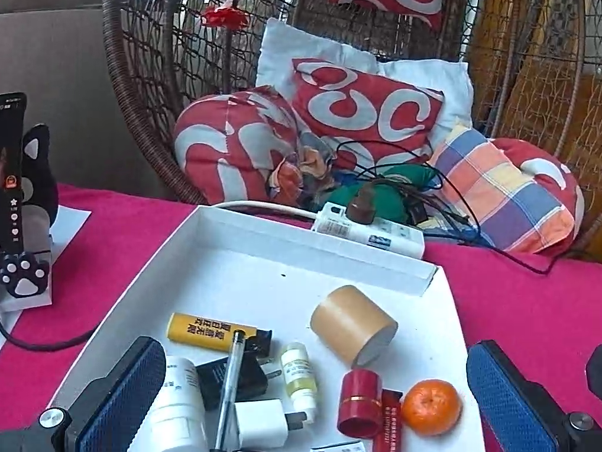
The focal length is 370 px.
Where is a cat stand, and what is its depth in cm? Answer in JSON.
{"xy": [40, 190], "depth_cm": 26.8}
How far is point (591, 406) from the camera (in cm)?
26.2
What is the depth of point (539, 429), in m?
0.065
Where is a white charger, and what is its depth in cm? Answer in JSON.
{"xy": [264, 422], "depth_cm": 19.1}
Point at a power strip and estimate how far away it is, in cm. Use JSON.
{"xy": [368, 230], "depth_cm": 40.0}
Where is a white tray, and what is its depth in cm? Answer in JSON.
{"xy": [261, 259], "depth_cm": 36.0}
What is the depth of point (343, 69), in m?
0.777
